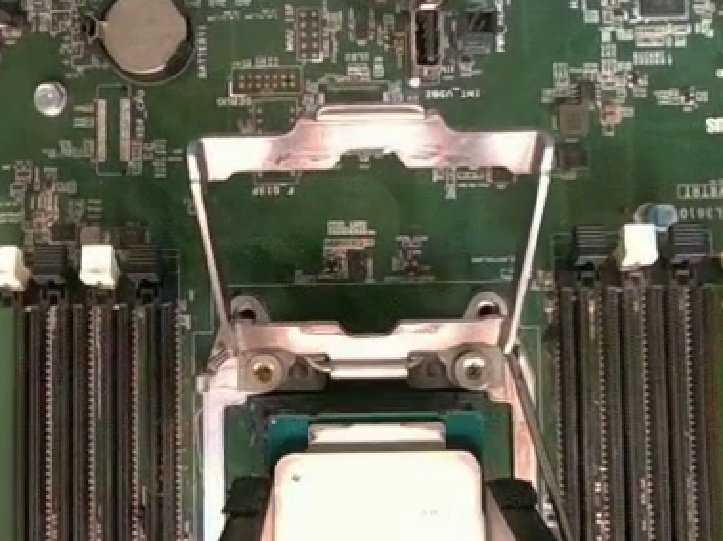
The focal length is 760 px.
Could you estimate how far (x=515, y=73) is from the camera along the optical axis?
177 millimetres

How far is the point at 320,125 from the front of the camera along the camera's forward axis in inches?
4.62

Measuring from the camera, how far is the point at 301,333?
0.163 m

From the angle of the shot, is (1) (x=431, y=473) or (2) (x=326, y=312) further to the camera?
(2) (x=326, y=312)

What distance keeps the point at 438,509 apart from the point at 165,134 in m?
0.102

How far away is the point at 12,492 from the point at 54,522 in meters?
0.012

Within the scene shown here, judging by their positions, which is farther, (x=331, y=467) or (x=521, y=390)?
(x=521, y=390)

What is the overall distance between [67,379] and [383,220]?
0.266 feet

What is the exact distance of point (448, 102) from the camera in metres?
0.177

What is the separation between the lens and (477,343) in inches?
6.70

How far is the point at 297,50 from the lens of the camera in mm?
176

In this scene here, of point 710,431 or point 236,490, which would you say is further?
point 710,431

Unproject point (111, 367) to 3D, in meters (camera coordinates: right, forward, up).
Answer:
(-0.057, 0.173, -0.022)

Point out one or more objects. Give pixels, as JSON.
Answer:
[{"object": "cpu cover", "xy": [368, 146]}]

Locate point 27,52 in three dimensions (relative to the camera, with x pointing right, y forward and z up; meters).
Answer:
(-0.080, 0.175, 0.052)

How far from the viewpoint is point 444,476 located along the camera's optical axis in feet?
0.506

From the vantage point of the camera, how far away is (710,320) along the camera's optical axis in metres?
0.172

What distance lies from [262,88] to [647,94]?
9.0 cm
